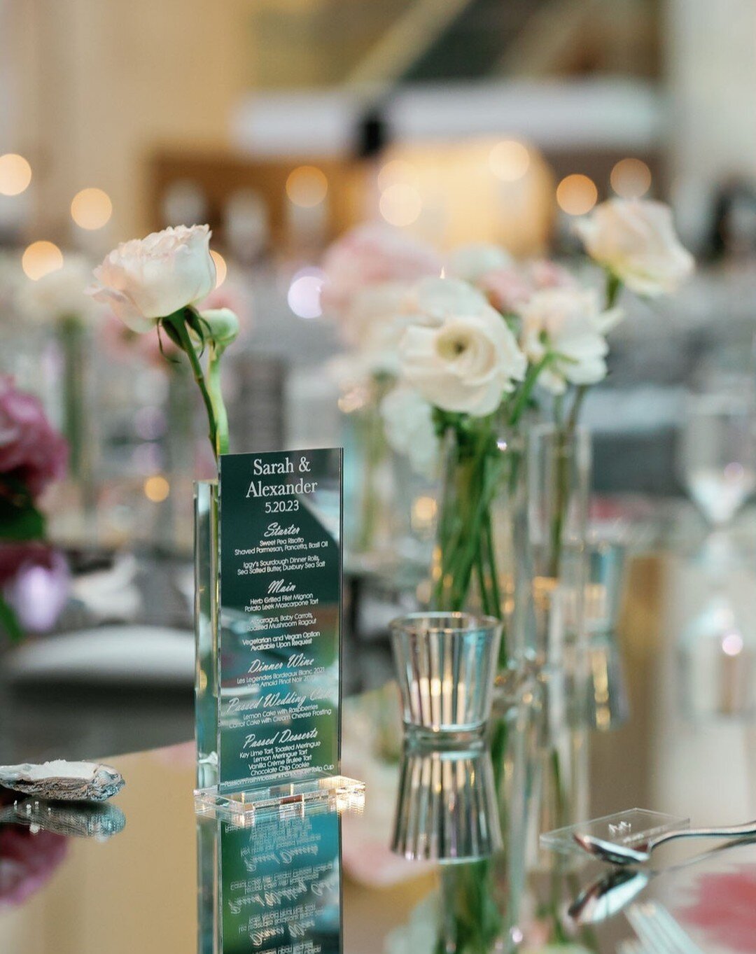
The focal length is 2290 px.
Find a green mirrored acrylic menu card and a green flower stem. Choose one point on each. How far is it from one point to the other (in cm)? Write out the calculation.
Green mirrored acrylic menu card: at (269, 630), depth ≈ 128.9 cm
Green flower stem: at (197, 374), depth ≈ 131.1 cm
Gap across the image ≈ 15.1 cm
Depth gap = 131.1 - 128.9 = 2.2 cm
Straight-line distance = sqrt(gap across the image^2 + depth gap^2) = sqrt(15.1^2 + 2.2^2) = 15.3 cm
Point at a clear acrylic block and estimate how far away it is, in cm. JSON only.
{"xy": [281, 798], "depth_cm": 129.0}
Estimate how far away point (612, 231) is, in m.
1.745
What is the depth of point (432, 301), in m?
1.506
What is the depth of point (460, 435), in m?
1.593
